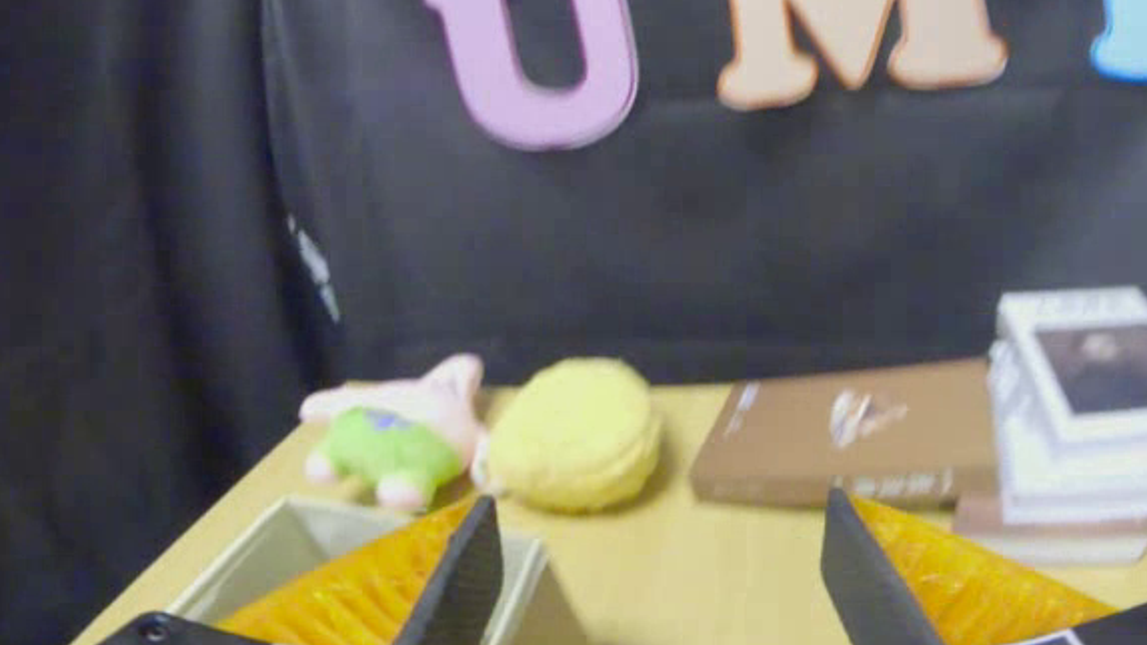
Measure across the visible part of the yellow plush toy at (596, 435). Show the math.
Actual span ≈ 15.2 cm
Opposite edges: (487, 435), (661, 435)
Apparent span = 661 - 487 = 174 px
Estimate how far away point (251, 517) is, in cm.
53.2
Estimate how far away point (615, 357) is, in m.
0.94
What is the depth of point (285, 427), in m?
0.89
